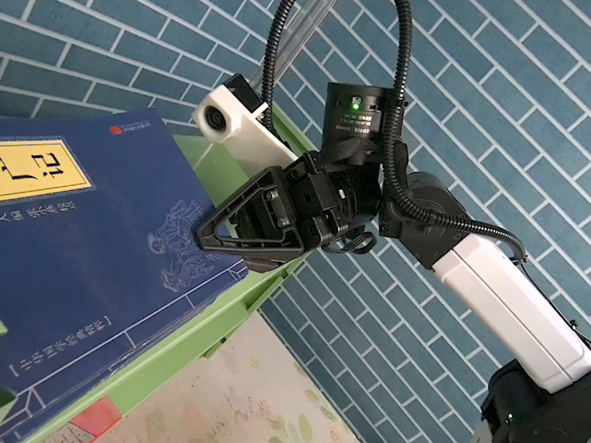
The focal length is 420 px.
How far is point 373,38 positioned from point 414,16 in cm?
7.8

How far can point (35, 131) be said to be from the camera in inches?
9.55

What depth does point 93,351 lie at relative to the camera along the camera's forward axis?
0.198 m

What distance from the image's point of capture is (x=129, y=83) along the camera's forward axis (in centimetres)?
66.6

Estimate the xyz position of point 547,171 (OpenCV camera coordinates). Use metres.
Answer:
(0.426, -0.074, 0.726)

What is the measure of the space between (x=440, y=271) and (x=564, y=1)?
1.926 feet

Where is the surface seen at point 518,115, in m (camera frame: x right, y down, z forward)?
(0.378, -0.164, 0.739)

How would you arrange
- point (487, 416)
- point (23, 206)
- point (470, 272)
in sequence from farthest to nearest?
1. point (487, 416)
2. point (470, 272)
3. point (23, 206)

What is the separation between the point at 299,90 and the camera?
886 millimetres

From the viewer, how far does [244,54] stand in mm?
823

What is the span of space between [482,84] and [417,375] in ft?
1.717

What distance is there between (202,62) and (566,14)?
597 millimetres

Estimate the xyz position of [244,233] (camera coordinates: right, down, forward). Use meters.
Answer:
(-0.038, 0.010, 0.314)

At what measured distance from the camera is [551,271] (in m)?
0.736

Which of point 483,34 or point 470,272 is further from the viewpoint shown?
point 483,34

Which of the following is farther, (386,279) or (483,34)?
(386,279)

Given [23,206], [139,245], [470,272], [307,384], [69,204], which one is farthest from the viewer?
[307,384]

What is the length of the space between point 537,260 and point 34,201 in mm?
770

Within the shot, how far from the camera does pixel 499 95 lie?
748 millimetres

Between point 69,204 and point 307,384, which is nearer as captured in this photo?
point 69,204

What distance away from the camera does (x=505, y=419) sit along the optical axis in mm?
404

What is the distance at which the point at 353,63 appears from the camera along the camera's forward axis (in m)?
0.840

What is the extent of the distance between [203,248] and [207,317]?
7.5 cm
